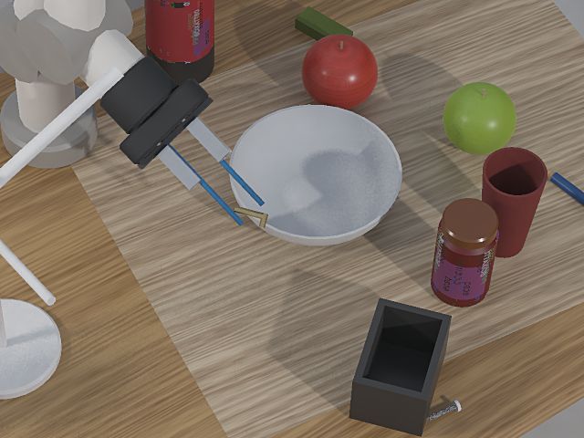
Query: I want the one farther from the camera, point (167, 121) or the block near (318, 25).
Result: block near (318, 25)
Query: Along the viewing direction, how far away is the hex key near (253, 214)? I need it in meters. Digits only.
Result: 1.97
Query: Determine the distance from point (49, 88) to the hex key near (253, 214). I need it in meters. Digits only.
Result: 0.26
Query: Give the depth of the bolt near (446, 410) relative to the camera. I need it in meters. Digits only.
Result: 1.94
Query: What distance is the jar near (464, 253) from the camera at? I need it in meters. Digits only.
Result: 1.95
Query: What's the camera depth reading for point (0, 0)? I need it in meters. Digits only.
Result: 2.32
